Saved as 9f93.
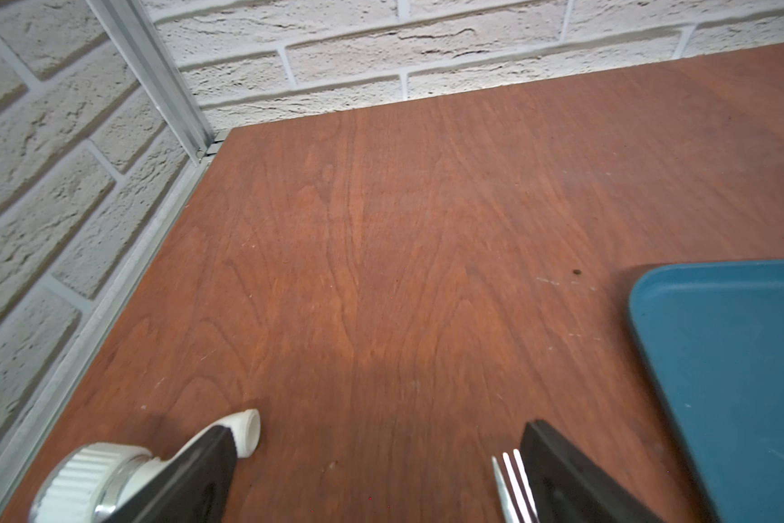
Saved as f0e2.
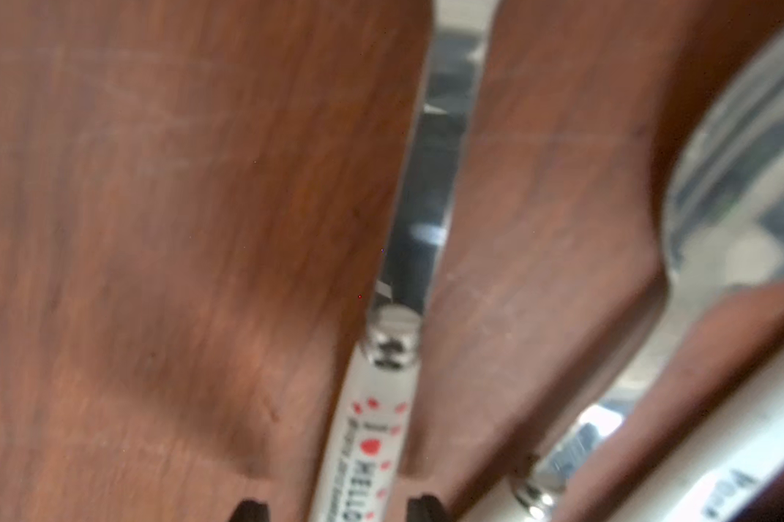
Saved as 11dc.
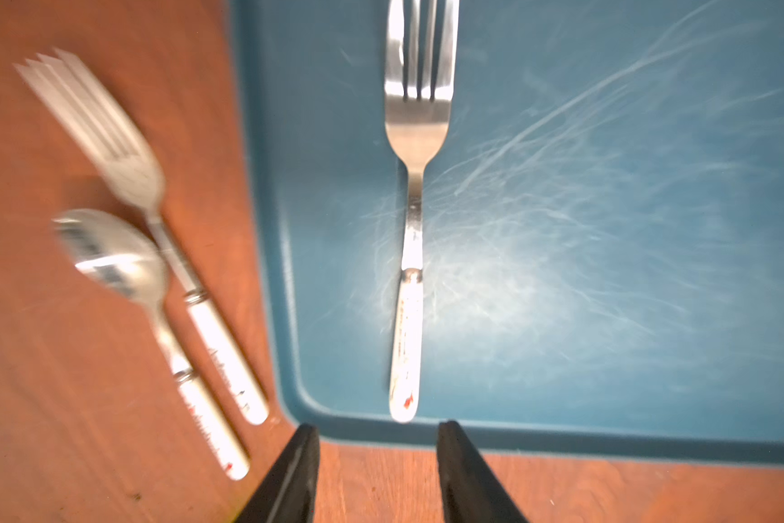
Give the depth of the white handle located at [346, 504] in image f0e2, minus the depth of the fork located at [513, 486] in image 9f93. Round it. -0.04 m
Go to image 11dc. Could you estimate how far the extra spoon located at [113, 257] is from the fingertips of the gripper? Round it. 0.14 m
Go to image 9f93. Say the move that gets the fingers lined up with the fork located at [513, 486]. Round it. 0.06 m to the right; 0.06 m down
